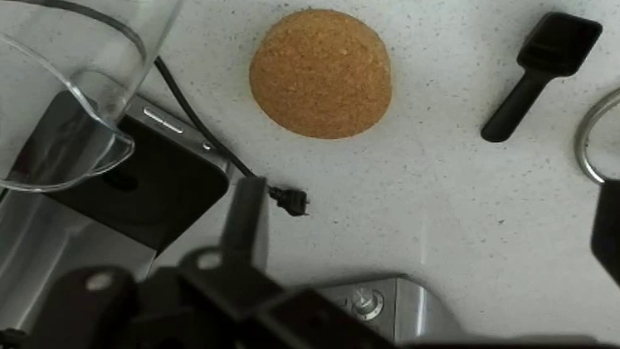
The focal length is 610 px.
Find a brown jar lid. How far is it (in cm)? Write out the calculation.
Pixel: (321, 90)
Edges: (250, 74), (389, 74)
Apparent span = 389 - 250 = 139 px
Real span ≈ 10.9 cm
Distance from the camera = focal length * real span / apparent span = 610 * 10.9 / 139 = 47.8 cm
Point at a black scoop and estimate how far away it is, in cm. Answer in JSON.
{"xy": [558, 46], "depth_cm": 45.1}
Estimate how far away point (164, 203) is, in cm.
60.4
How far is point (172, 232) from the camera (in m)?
0.635
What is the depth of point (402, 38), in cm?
47.5
